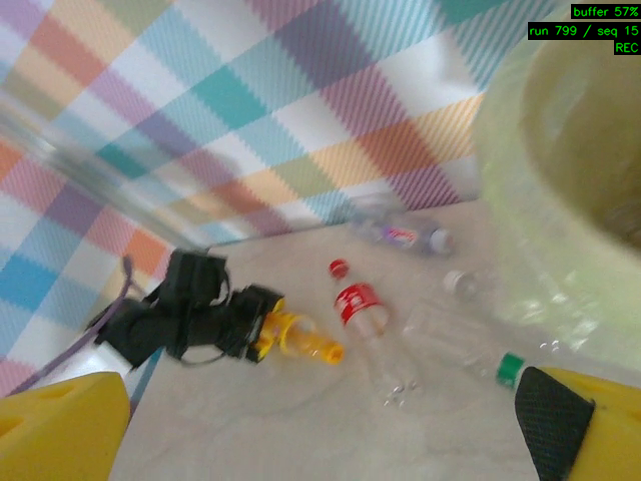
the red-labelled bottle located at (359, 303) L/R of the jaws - Right.
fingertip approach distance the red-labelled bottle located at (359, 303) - 37 centimetres.
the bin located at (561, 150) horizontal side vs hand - Right.
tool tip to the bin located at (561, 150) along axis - 18 centimetres.
